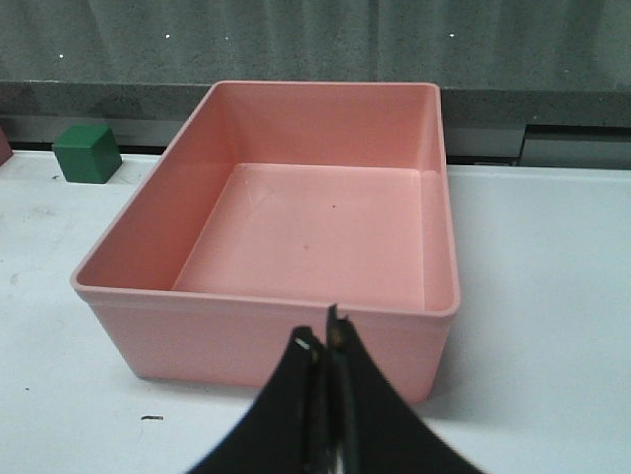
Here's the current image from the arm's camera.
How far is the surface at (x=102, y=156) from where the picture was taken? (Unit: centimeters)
58.6 centimetres
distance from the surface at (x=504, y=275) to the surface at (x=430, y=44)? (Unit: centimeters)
32.8 centimetres
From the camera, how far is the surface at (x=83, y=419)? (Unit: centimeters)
36.1 centimetres
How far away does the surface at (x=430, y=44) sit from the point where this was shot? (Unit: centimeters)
63.0 centimetres
